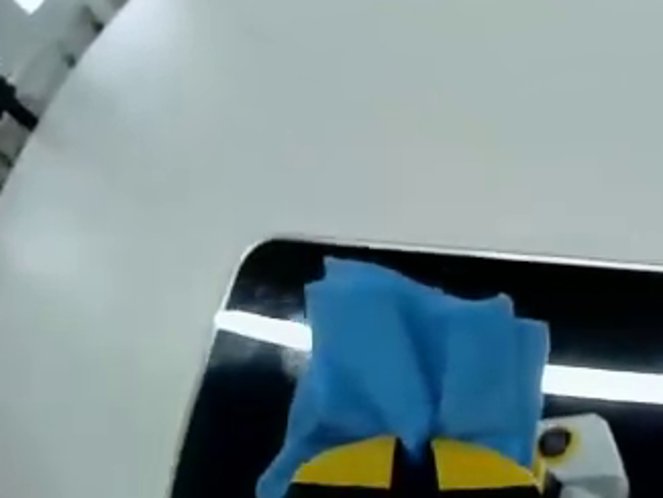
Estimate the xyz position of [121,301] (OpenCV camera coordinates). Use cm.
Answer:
(-13.1, 3.2, 24.3)

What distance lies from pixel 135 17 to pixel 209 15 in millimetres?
299

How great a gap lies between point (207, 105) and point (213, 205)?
101mm

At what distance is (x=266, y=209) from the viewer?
0.698 feet

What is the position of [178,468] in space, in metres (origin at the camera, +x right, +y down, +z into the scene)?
(-0.071, 0.096, 0.165)

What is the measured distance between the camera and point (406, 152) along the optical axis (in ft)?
0.61

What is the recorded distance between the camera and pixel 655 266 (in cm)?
11.0

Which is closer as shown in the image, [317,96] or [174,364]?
[174,364]

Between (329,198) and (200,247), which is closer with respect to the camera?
(329,198)

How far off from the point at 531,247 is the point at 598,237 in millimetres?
25

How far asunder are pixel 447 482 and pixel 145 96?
39.9cm

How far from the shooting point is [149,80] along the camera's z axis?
1.257 ft

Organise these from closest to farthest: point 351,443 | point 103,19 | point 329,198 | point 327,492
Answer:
point 327,492 < point 351,443 < point 329,198 < point 103,19

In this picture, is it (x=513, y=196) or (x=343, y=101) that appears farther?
(x=343, y=101)

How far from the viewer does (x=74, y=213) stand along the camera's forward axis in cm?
33.6

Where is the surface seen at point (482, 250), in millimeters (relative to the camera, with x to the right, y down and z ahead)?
(55, 0, 150)

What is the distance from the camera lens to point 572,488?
0.10 meters

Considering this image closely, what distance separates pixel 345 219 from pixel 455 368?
0.09 meters

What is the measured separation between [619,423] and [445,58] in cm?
18.6

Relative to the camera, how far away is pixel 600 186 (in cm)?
13.6

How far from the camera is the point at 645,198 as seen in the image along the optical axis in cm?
12.6

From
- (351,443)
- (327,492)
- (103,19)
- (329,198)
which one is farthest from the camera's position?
(103,19)

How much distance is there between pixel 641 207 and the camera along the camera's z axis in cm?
12.5
